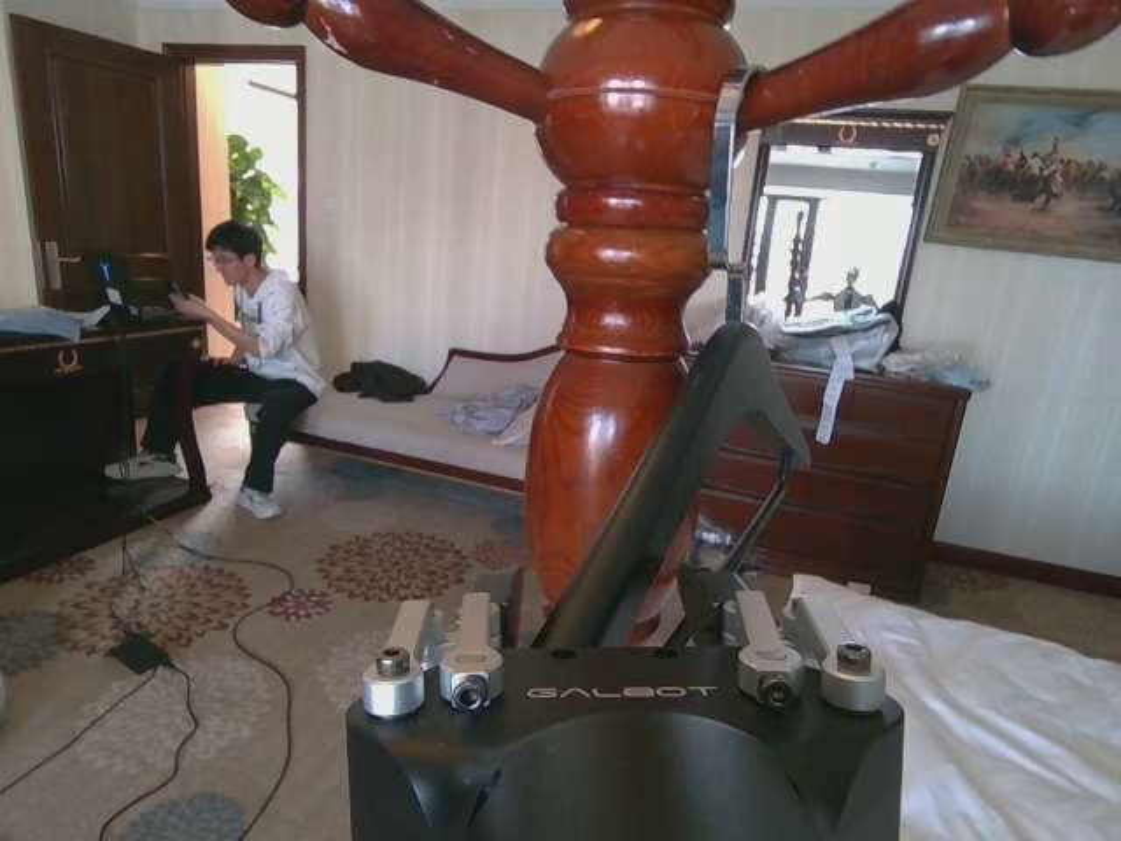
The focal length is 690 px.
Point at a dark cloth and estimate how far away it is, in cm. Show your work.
Location: (382, 381)
Edge pixels: (340, 373), (426, 389)
Size in the image = √((426 − 340)² + (389 − 373)²) = 87 px
Real size ≈ 48.8 cm
Distance = focal length × real size ÷ size in the image = 690 × 48.8 ÷ 87 = 387.0 cm
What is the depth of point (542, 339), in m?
3.580
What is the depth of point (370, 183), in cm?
368.2
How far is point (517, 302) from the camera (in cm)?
357.6
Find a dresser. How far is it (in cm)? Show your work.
Location: (67, 393)
Edge pixels: (99, 332), (104, 540)
Size in the image = √((104 − 99)² + (540 − 332)²) = 208 px
Real size ≈ 79.7 cm
Distance = focal length × real size ÷ size in the image = 690 × 79.7 ÷ 208 = 264.4 cm
